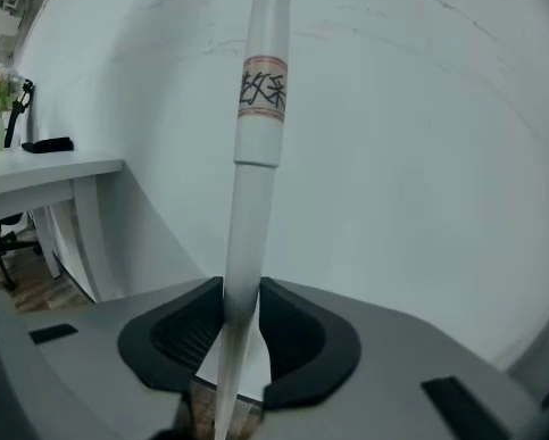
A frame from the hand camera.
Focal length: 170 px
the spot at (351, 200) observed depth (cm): 19
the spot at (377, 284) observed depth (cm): 22
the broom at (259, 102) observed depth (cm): 7
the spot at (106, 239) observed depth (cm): 31
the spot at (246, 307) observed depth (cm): 10
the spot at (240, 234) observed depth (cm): 8
